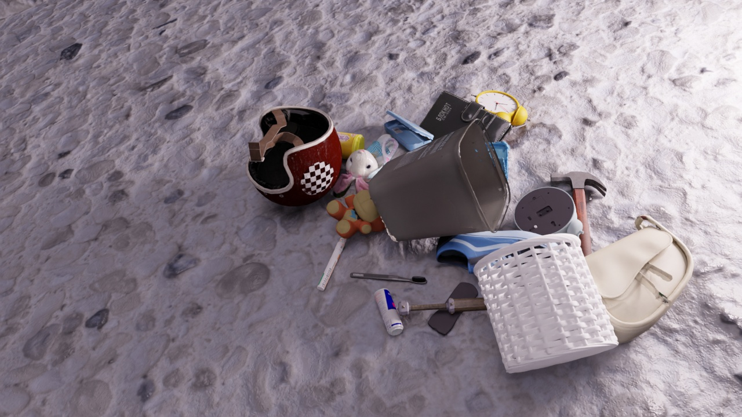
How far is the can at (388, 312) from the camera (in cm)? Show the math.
Opposite edges: (380, 289), (397, 335)
Actual span parallel to the image plane ~ 9.9 cm
Apparent span = sqrt((397 - 380)**2 + (335 - 289)**2) = 49 px
Focal length ~ 530 px
Depth = focal length * actual span / apparent span = 530 * 9.9 / 49 = 107.1 cm
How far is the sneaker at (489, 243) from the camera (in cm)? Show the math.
Opposite edges: (437, 247), (539, 235)
Actual span parallel to the image plane ~ 20.7 cm
Apparent span = sqrt((539 - 437)**2 + (247 - 235)**2) = 103 px
Depth = focal length * actual span / apparent span = 530 * 20.7 / 103 = 106.5 cm
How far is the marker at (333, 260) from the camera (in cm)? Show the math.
Opposite edges: (343, 238), (319, 290)
Actual span parallel to the image plane ~ 12.7 cm
Apparent span = sqrt((343 - 319)**2 + (290 - 238)**2) = 57 px
Depth = focal length * actual span / apparent span = 530 * 12.7 / 57 = 118.1 cm
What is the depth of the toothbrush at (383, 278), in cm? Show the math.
Opposite edges: (350, 273), (427, 281)
Actual span parallel to the image plane ~ 16.3 cm
Apparent span = sqrt((427 - 350)**2 + (281 - 273)**2) = 77 px
Depth = focal length * actual span / apparent span = 530 * 16.3 / 77 = 112.2 cm
